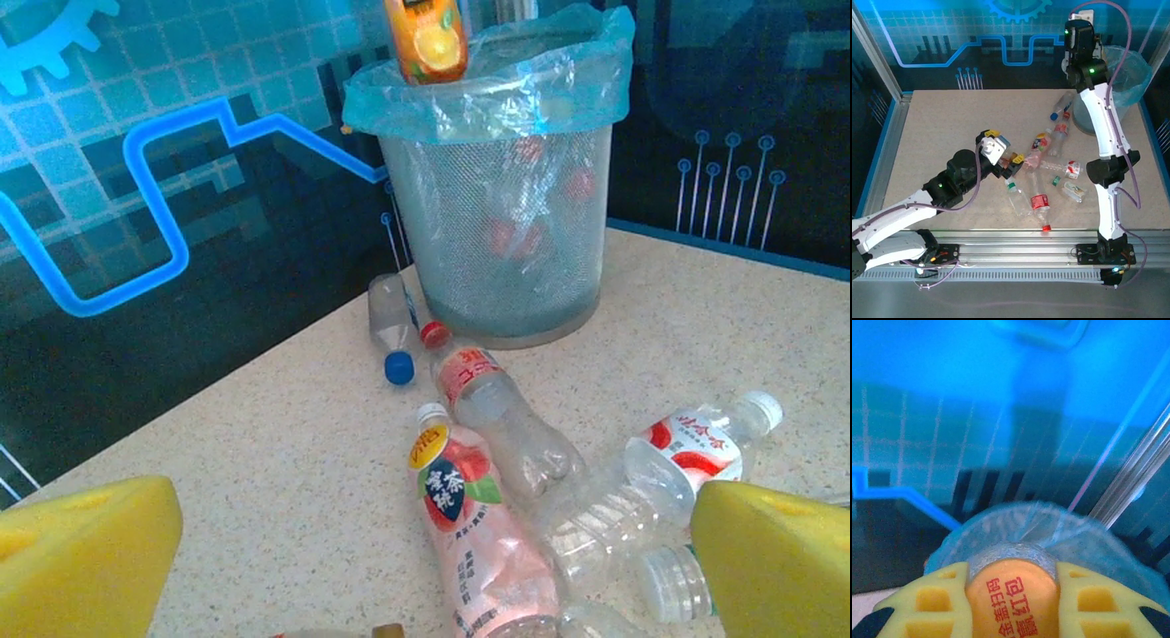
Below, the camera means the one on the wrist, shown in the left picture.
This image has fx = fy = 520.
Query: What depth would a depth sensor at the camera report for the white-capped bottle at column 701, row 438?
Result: 361 mm
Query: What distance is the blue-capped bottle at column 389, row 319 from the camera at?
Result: 577 mm
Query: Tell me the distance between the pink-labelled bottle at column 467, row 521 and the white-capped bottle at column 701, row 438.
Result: 173 mm
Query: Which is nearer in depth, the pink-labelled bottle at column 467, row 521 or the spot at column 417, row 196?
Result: the pink-labelled bottle at column 467, row 521
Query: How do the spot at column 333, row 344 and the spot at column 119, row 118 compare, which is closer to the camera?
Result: the spot at column 119, row 118
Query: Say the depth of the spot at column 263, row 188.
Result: 596 mm
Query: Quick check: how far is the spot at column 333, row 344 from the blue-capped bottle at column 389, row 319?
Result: 107 mm
